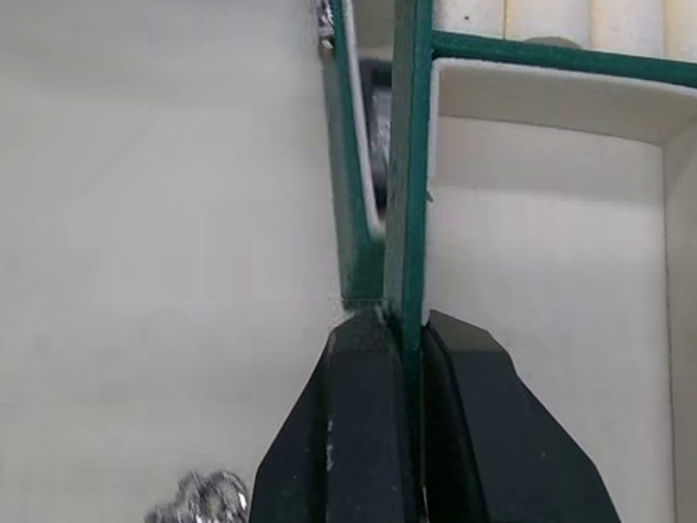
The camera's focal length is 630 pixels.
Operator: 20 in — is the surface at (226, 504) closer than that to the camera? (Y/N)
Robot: Y
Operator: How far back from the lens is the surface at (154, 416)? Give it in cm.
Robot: 22.8 cm
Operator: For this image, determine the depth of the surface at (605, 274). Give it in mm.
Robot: 122 mm
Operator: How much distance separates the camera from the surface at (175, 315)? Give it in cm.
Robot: 24.5 cm
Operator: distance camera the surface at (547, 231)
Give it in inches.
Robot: 4.8 in
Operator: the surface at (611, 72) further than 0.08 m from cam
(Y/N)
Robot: Y
